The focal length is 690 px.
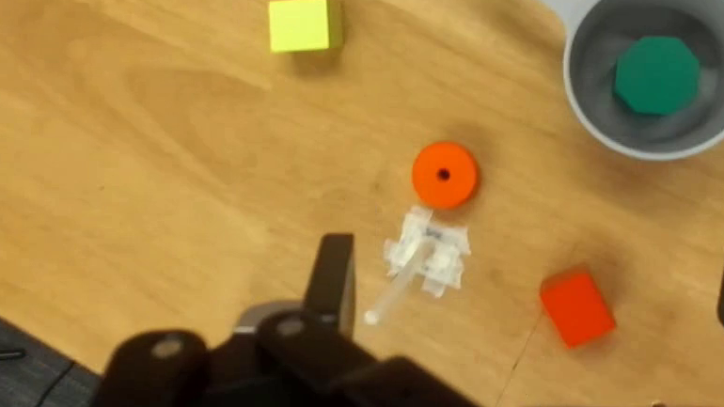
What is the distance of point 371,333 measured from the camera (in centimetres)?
41.3

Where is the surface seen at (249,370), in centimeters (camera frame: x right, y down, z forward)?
(-1.8, 2.7, 11.5)

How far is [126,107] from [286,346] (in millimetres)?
372

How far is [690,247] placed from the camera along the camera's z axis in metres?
0.359

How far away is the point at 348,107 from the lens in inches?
15.98

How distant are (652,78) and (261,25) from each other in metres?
0.226

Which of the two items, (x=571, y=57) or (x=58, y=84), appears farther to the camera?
(x=58, y=84)

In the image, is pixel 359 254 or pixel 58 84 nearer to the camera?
pixel 359 254

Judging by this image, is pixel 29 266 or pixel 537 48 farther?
pixel 29 266

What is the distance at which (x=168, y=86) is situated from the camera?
437 mm

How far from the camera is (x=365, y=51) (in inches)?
15.77

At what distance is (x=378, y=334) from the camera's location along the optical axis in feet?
1.350

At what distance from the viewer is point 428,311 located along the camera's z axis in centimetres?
40.2

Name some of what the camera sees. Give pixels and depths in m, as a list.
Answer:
- orange disc (448, 188): 0.373 m
- peg (401, 283): 0.344 m

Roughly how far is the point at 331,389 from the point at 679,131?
30.1cm

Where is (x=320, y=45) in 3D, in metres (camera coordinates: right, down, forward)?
(-0.023, -0.087, 0.379)

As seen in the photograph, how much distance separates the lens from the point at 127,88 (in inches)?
17.55

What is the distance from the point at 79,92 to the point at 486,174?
267 millimetres
